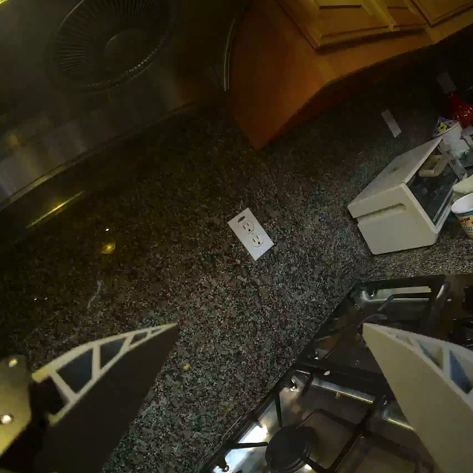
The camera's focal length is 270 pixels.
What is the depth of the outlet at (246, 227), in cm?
64.9
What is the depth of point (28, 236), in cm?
42.3
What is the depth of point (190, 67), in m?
0.507
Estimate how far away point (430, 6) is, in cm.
72.1
